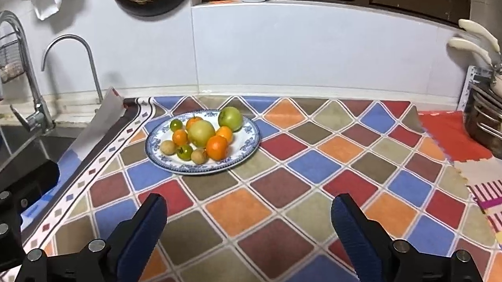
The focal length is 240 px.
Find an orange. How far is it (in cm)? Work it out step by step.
Location: (218, 145)
Endpoints: (212, 158), (222, 136)
Size in the image = sqrt((222 - 212)^2 + (158 - 136)^2) = 24 px
Actual size ≈ 4.0 cm
Distance from the camera = focal length * actual size / size in the image = 240 * 4.0 / 24 = 40.0 cm
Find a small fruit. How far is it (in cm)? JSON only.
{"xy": [167, 147], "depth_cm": 41.7}
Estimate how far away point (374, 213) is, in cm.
29.4
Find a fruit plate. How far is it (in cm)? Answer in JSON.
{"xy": [246, 138], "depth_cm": 45.6}
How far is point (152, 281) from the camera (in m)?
0.22
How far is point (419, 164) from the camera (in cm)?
37.2
